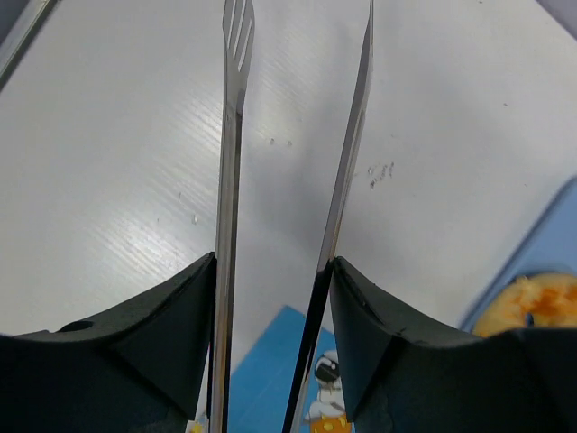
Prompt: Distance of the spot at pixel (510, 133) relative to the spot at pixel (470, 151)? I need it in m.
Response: Close to 0.035 m.

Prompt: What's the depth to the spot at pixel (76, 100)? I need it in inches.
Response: 9.6 in from the camera.

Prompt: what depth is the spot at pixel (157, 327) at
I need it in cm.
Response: Depth: 8.4 cm.

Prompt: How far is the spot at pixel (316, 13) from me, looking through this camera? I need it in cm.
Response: 24.7 cm, roughly.

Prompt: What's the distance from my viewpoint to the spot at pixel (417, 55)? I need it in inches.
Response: Roughly 10.1 in from the viewpoint.

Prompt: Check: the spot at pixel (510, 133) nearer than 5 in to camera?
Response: no

